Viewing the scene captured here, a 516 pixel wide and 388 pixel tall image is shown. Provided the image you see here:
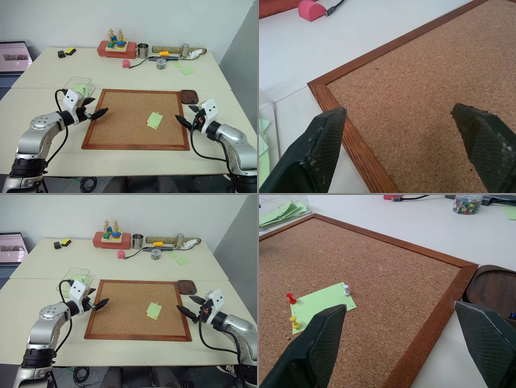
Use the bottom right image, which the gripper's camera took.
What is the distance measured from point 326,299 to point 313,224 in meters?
0.243

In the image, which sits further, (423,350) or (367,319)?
(367,319)

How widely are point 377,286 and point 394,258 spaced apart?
0.066m

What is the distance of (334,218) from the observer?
39.6 cm

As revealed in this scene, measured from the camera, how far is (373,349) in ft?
0.492

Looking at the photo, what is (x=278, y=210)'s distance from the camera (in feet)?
1.342

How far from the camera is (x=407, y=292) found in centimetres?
19.9

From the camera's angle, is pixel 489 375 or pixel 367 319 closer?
pixel 489 375

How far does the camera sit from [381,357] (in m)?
0.144

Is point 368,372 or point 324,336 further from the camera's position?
point 368,372

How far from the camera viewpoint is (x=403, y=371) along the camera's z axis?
13.3 centimetres

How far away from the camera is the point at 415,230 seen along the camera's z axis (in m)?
0.326

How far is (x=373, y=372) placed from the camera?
5.34 inches

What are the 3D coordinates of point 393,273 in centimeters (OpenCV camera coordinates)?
(1.1, -2.6, 22.5)

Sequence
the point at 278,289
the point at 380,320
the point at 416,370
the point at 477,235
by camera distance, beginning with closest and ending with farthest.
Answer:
the point at 416,370, the point at 380,320, the point at 278,289, the point at 477,235

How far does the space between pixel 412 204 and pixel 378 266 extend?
0.291 m

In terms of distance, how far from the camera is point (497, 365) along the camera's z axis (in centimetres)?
6.3

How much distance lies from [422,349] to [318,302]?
0.133m

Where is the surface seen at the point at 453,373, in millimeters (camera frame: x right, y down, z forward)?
(58, 70, 134)

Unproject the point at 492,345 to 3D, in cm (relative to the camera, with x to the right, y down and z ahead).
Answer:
(4.5, 2.2, 6.5)

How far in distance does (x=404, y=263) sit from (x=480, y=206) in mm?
321

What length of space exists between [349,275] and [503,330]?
19.4 centimetres

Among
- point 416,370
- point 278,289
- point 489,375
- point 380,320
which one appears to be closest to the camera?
point 489,375
